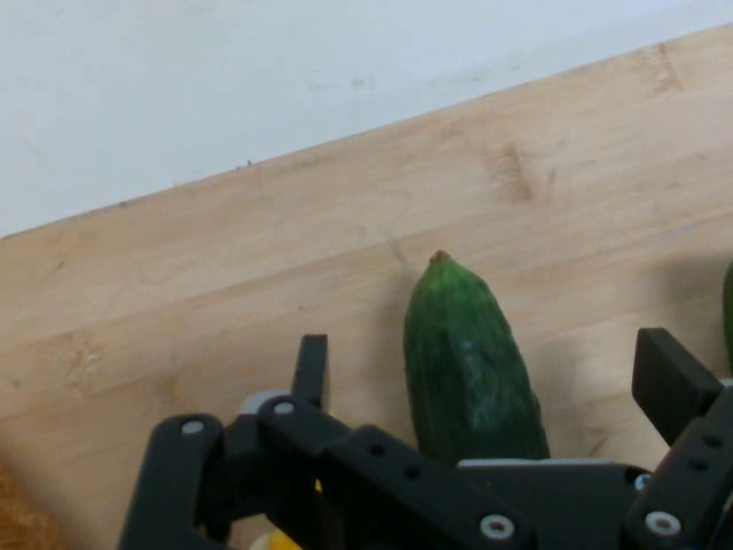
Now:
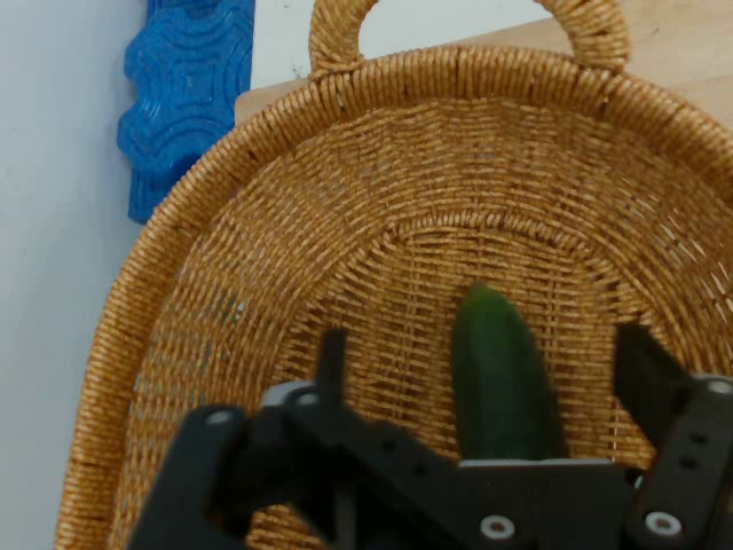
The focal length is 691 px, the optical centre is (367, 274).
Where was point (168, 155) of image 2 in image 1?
out of view
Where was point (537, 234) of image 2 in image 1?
out of view
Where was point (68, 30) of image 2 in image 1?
out of view
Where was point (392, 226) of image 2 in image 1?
out of view
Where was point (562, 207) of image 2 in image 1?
out of view
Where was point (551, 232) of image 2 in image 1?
out of view
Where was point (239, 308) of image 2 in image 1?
out of view
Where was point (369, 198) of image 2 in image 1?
out of view
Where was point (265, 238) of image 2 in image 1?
out of view
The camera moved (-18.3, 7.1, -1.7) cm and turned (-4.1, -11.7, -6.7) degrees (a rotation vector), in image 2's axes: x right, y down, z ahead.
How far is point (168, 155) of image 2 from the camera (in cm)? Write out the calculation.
In image 1: out of view, so can't triangulate
Depth by eye ≈ 45.9 cm
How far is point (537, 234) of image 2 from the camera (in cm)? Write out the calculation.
In image 1: out of view, so can't triangulate
Depth by eye ≈ 29.1 cm
